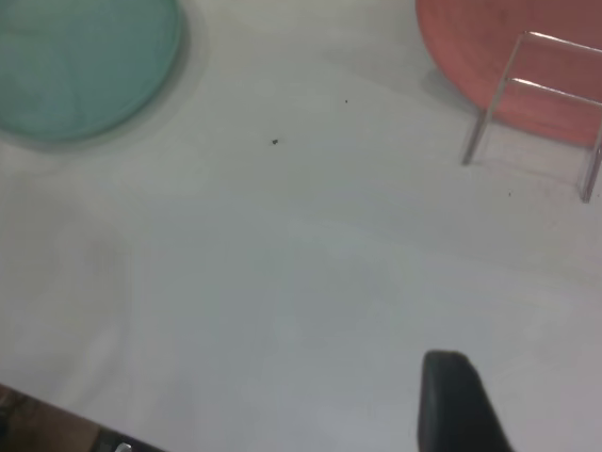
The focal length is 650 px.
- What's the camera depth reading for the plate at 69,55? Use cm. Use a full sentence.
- Seen from the camera, the plate at 69,55 lies at a depth of 59.3 centimetres.
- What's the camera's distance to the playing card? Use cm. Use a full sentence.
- This image doesn't seem to have a playing card in it.
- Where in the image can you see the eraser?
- I can't answer that: there isn't an eraser in the photo.
